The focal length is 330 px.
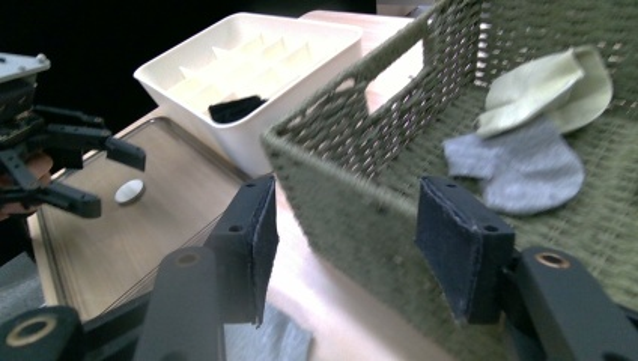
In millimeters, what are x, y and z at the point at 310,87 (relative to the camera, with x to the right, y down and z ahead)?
(-7, -93, 330)

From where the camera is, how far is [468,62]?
0.334 meters

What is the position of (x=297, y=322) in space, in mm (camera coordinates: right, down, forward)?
(-14, 101, 231)

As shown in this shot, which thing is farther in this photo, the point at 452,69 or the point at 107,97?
the point at 107,97

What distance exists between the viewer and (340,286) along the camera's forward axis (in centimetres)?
24.1

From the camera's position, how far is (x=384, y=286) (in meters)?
0.201

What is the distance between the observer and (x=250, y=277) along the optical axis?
0.073m

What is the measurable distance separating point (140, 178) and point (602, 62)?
1.593 ft

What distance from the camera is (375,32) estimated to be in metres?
0.526

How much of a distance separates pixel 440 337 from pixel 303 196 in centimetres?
11.6

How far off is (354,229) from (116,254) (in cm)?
27.0

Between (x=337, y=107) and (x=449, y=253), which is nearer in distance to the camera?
(x=449, y=253)

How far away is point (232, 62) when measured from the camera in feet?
1.624

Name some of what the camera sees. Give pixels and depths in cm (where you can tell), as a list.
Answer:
- white divided box (249,45): 50.9 cm
- clear lid (152,218)
- grey sock (528,169): 24.2 cm
- woven basket (331,151): 23.7 cm

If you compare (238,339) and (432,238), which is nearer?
(432,238)

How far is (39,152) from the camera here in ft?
0.968

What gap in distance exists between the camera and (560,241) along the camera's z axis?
0.707 feet
